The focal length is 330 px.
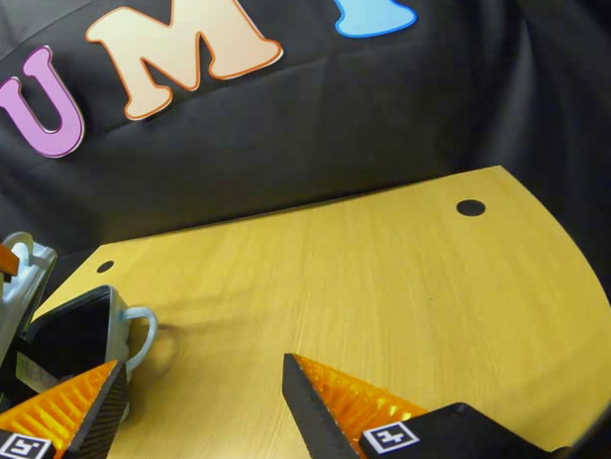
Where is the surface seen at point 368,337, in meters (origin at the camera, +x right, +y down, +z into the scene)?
(0.093, 0.159, 0.405)

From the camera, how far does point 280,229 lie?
69.1 cm

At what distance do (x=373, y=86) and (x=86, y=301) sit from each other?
73.6 centimetres

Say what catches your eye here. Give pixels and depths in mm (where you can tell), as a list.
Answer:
- small pale-blue hard-shell suitcase (2, 339)
- light wooden table (358, 289): 489 mm

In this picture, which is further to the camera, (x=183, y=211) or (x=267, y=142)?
(x=183, y=211)

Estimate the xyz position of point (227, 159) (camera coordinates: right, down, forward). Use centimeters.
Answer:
(-16.7, -17.8, 68.0)

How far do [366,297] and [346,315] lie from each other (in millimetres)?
46

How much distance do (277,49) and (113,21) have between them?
1.317 ft

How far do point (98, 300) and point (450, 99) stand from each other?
0.85 meters

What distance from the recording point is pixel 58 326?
45.2 cm

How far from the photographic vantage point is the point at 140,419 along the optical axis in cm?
32.7

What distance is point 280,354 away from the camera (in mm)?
413

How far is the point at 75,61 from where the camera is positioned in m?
0.53

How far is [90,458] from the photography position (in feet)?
0.20

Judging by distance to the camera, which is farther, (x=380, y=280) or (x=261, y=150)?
(x=261, y=150)

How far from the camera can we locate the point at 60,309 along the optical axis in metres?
0.46

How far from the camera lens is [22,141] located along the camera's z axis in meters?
0.62

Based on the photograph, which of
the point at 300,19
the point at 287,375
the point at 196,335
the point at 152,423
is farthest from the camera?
the point at 300,19
